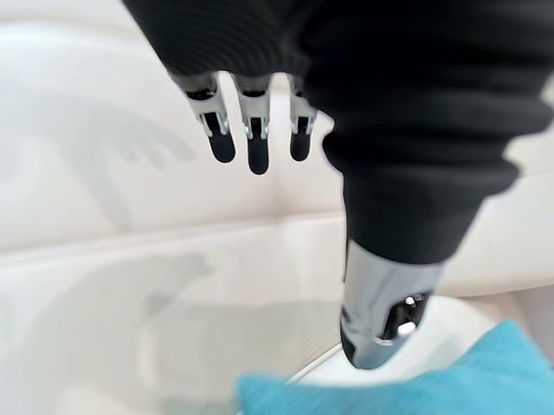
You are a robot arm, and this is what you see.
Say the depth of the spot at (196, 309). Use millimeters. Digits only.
242
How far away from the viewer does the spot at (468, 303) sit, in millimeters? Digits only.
502
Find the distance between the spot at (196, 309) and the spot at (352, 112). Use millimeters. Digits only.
237
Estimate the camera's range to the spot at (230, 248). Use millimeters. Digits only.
279
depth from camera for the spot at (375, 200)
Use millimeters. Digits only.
61
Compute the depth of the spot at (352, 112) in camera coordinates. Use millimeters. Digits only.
54
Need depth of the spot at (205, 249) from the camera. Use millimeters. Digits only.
260
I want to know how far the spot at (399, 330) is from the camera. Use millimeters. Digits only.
83
